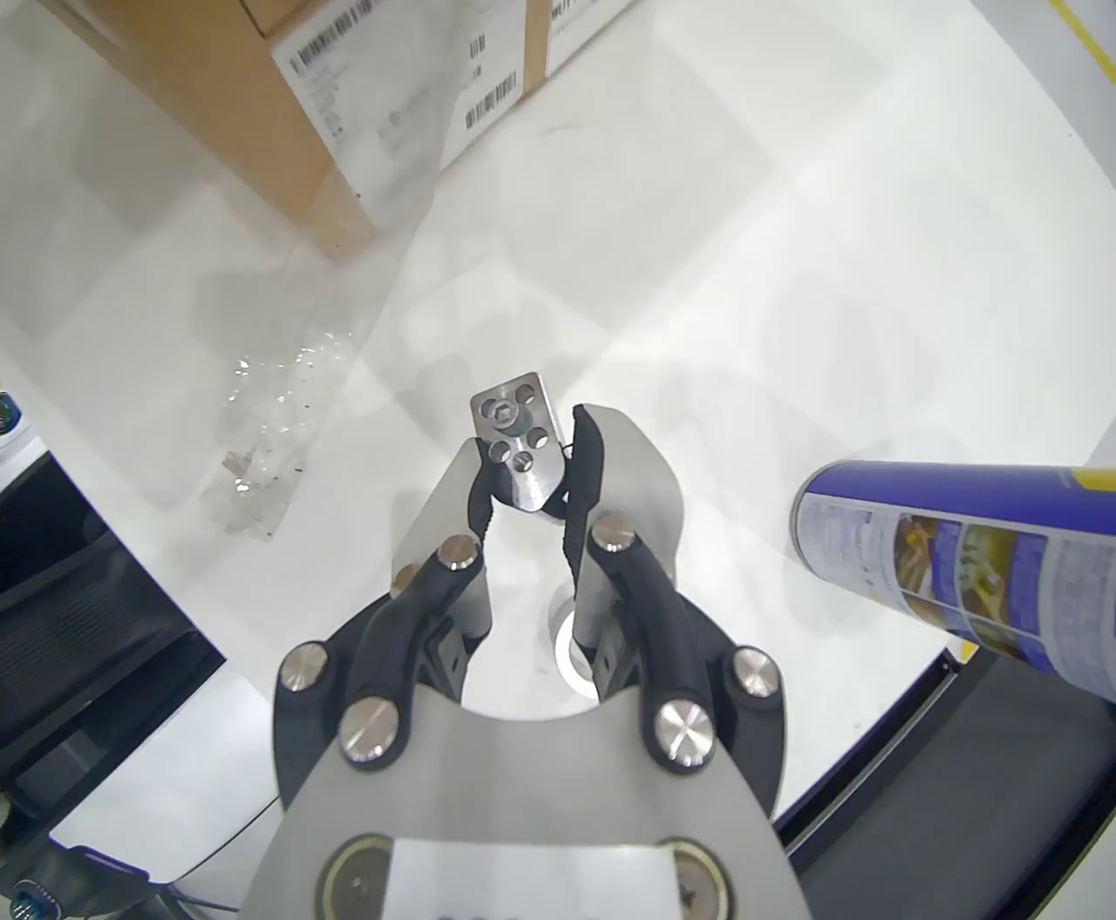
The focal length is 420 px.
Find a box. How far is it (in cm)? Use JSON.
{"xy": [281, 87], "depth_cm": 11.6}
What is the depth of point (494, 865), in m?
0.045
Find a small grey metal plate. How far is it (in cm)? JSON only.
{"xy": [513, 416], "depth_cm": 12.1}
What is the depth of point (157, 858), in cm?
40.9
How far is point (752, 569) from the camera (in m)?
0.210
